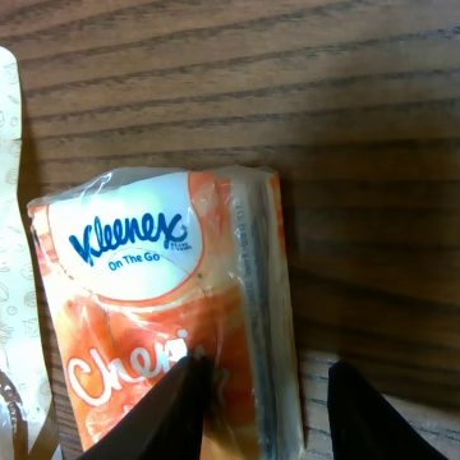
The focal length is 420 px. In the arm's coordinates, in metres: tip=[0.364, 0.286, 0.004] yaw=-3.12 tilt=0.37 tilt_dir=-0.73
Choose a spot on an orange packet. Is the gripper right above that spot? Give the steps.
Orange packet: pixel (162, 251)
Going straight down, the gripper lands at: (270, 380)
Error right in the picture ≈ -0.020 m
Error up in the picture ≈ 0.031 m
Picture right, in the arm's axes = (cos(yaw), sin(yaw)) = (cos(-3.12), sin(-3.12)) = (-1.000, -0.022)
Picture up, in the arm's axes = (-sin(yaw), cos(yaw)) = (0.022, -1.000)
Move = error right × picture right + error up × picture up = -0.020 × (-1.000, -0.022) + 0.031 × (0.022, -1.000) = (0.021, -0.031) m
Goal = tip + move = (0.364, 0.286) + (0.021, -0.031) = (0.385, 0.255) m
Distance to move = √(0.021² + (-0.031)²) = 0.037 m
Lined up (within 0.02 m)? 0.037 ≥ 0.02, so no
